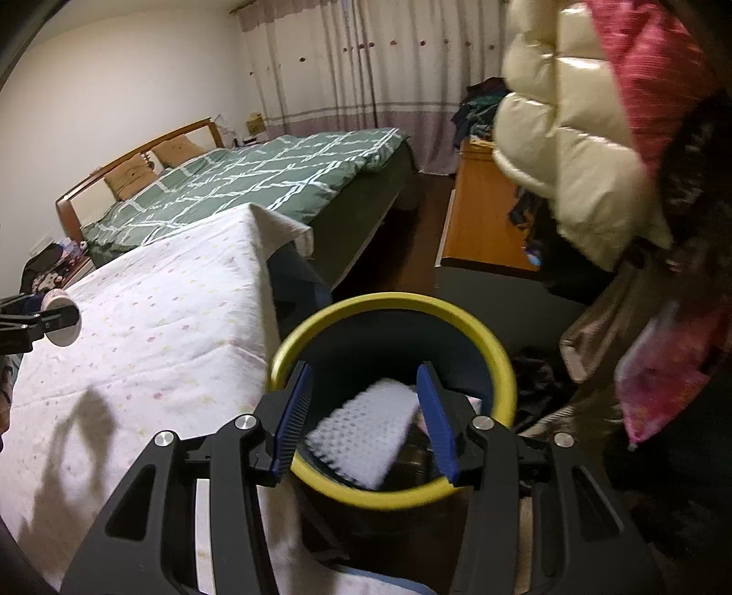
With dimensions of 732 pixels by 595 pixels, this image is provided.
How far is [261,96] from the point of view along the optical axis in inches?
100.30

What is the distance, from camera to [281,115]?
2.663m

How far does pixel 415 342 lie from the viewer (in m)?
0.336

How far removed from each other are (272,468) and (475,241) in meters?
0.655

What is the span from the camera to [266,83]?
241.7cm

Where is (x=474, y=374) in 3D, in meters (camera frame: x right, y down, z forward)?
(0.118, 0.079, 0.276)

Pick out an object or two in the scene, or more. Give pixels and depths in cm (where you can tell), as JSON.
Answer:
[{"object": "bin", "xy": [393, 302], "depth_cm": 32.3}, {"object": "bottle", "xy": [65, 338]}, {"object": "green plaid bed", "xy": [256, 183], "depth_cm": 119.5}, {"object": "cream puffy jacket", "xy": [562, 151], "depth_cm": 20.7}, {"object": "wooden cabinet", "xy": [485, 229], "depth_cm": 66.1}, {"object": "white foam net", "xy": [361, 435]}]

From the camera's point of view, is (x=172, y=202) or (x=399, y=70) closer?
(x=172, y=202)

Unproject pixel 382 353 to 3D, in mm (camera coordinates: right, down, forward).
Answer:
(25, 68, 353)

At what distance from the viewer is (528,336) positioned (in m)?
0.612

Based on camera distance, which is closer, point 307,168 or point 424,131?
point 307,168

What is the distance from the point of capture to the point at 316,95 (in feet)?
7.970

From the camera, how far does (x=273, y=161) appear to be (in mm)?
1534

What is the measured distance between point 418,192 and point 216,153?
193.1 centimetres

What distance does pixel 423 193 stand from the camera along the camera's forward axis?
91.08 inches

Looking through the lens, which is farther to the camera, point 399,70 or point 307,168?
point 399,70

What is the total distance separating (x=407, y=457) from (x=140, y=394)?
29.2cm

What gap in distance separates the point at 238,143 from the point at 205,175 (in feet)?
4.891
